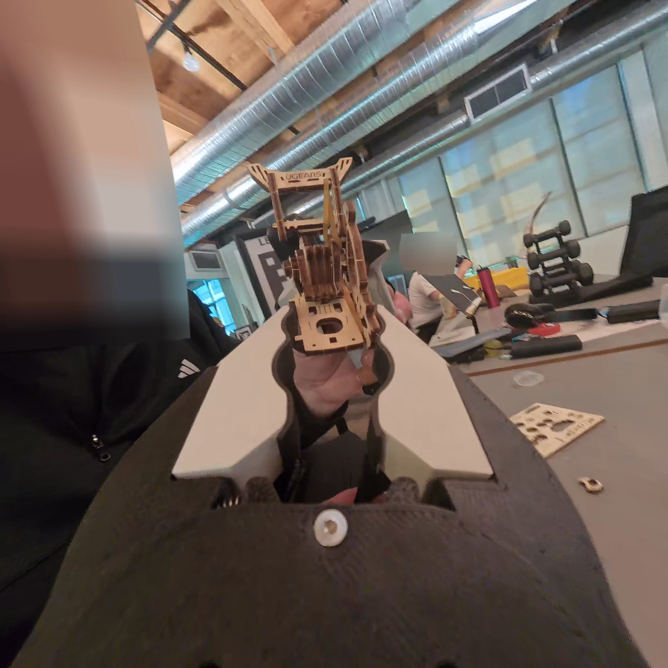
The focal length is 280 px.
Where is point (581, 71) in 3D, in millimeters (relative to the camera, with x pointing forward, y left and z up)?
(3417, -3022, 3196)

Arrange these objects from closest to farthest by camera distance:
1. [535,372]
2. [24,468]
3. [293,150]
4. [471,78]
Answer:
[24,468] < [535,372] < [293,150] < [471,78]

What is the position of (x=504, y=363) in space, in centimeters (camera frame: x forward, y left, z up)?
(66.6, -40.5, -7.0)

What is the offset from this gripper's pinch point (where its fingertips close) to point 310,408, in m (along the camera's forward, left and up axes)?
(0.152, 0.026, -0.096)

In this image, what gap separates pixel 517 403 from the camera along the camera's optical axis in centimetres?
47.7

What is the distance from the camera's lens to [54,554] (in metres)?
0.193

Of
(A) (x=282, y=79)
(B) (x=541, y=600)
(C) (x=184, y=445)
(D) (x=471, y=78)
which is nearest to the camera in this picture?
(B) (x=541, y=600)

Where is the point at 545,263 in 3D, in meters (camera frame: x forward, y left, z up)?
(1.065, -0.802, 0.266)

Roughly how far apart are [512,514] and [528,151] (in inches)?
223.83

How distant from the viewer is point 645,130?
3606 millimetres

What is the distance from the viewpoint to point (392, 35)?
220.5cm

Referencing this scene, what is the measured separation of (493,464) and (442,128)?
4.936m

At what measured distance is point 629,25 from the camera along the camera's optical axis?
3020mm

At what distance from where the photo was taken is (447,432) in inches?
2.80

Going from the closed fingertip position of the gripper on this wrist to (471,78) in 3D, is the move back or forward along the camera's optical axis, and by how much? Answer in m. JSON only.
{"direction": "forward", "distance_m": 3.337}

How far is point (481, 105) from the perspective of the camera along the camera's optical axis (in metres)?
3.556

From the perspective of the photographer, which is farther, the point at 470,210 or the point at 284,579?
the point at 470,210

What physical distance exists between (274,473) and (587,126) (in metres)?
5.905

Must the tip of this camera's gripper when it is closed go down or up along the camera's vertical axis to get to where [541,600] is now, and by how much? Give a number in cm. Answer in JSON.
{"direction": "down", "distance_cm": 5.4}

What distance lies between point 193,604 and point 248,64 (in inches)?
152.98

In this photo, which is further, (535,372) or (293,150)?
(293,150)

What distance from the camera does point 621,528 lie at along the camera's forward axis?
233 millimetres

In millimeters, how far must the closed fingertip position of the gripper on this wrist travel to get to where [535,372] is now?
584

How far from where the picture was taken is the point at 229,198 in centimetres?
371.1

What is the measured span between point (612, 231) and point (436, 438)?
5663mm

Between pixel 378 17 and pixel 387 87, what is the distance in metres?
0.706

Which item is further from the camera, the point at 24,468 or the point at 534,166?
the point at 534,166
